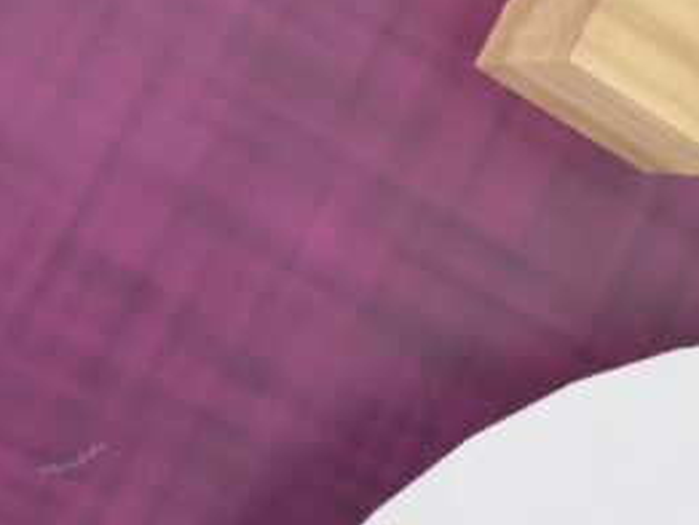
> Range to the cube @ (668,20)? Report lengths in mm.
The cube @ (668,20) sits about 223 mm away.
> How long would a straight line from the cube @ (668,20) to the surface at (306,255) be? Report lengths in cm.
They're about 5.4 cm apart.
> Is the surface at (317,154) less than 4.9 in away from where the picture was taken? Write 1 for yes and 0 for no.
0
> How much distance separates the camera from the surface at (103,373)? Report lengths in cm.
It's about 23.4 cm away.
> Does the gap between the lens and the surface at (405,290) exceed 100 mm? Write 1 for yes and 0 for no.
1
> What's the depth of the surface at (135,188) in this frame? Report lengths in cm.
23.3 cm from the camera.
